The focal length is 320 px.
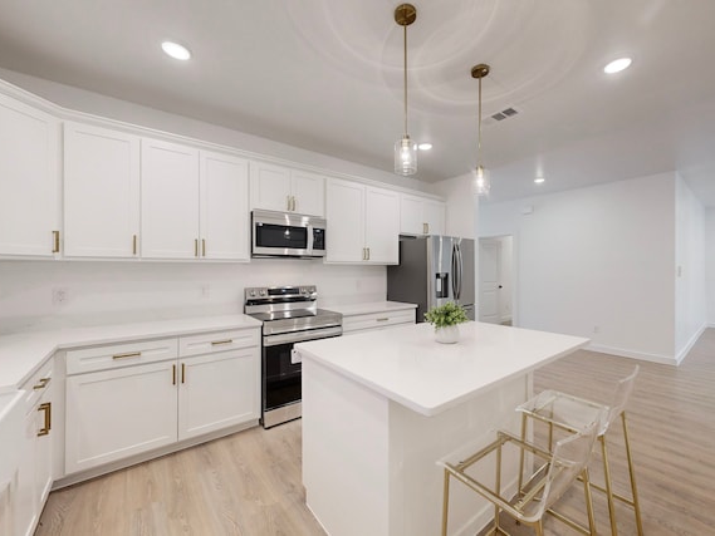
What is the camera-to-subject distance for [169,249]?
256 centimetres

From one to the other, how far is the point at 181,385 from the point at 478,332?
2178 millimetres

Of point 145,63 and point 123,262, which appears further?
point 123,262

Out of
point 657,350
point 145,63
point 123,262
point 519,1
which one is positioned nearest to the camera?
point 519,1

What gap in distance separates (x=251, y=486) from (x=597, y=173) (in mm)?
5588

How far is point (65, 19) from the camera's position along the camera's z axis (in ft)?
5.86

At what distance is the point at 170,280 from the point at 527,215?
239 inches

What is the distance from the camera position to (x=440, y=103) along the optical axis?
2579 millimetres

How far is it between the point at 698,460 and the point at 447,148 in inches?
132

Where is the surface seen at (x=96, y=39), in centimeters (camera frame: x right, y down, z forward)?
(-157, -137, 194)

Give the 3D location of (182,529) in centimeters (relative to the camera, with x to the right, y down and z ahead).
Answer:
(-93, 140, 172)

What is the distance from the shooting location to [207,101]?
2.62 metres

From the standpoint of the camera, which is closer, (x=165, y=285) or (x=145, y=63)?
(x=145, y=63)

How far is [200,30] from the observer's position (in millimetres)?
1854

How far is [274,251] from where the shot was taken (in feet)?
9.86

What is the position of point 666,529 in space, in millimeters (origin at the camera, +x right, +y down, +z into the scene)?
(1663, 1404, 1669)

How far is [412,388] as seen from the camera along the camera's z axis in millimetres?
1181

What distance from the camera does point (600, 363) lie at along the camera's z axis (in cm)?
451

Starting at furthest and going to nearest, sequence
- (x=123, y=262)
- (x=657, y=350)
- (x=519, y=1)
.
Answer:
(x=657, y=350) > (x=123, y=262) > (x=519, y=1)

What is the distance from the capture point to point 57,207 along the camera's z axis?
7.01ft

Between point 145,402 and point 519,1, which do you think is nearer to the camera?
point 519,1

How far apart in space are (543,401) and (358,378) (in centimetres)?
120

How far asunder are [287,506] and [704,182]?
7160 millimetres
